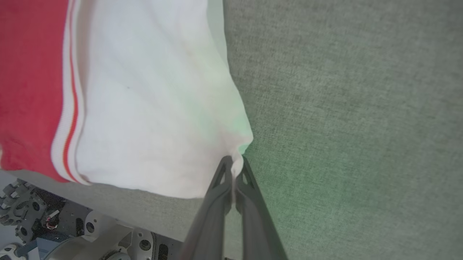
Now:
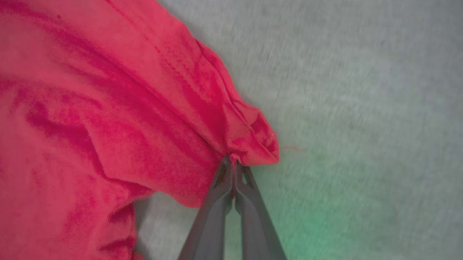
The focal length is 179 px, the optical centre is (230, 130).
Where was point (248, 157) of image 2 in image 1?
moved
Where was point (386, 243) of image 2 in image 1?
out of view
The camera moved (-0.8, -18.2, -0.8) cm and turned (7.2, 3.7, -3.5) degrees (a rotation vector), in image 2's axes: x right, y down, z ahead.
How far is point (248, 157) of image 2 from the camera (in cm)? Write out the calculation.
Match in image 1: it moved, so can't triangulate
Estimated depth ~ 8.9 cm
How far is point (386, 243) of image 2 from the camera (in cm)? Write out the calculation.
Match in image 1: out of view, so can't triangulate
Estimated depth ~ 9.1 cm
